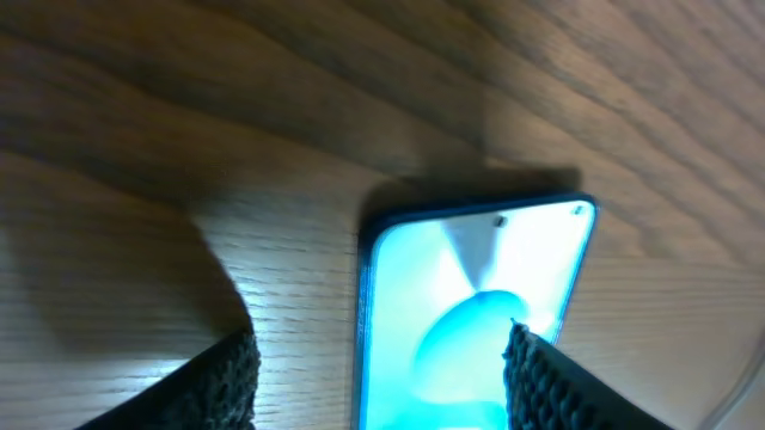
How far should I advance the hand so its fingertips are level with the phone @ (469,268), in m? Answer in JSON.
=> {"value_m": 0.016}
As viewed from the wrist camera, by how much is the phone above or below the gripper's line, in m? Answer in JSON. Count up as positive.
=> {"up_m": 0.014}
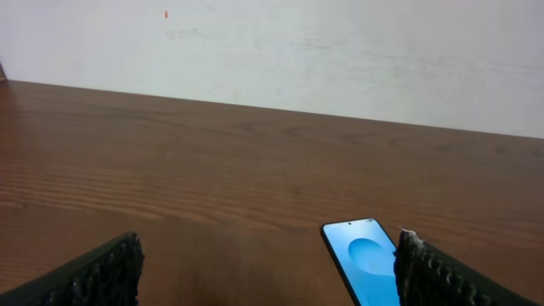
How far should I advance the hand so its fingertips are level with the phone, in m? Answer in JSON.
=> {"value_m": 0.159}
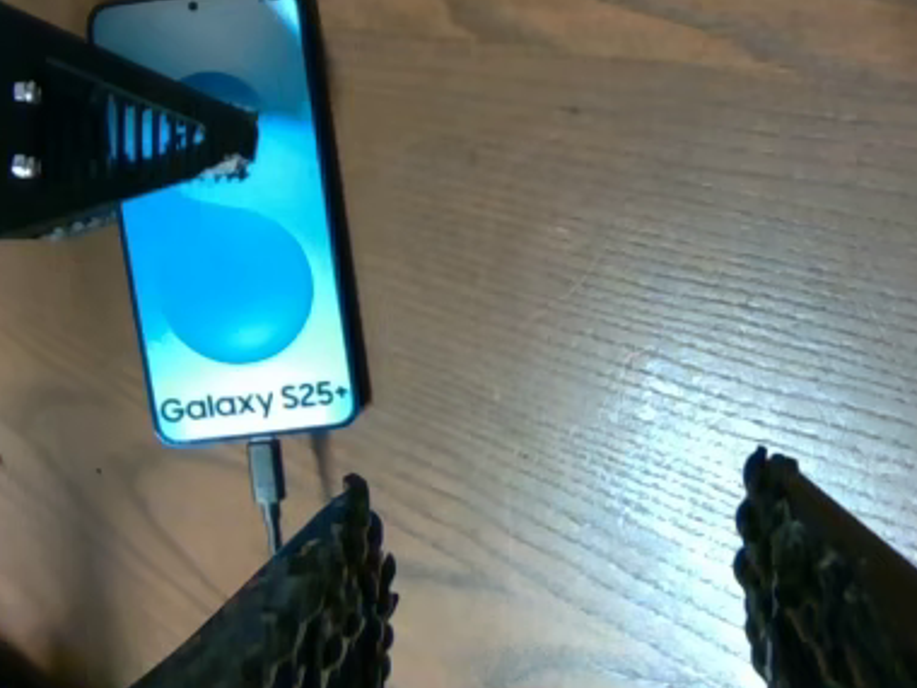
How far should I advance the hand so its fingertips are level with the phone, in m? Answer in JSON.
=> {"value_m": 0.184}
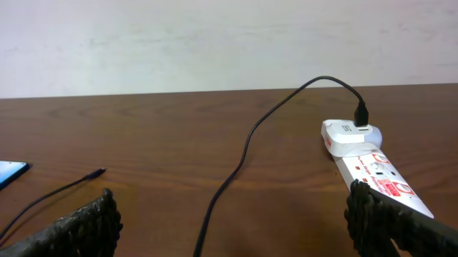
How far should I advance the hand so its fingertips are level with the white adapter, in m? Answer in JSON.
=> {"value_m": 0.203}
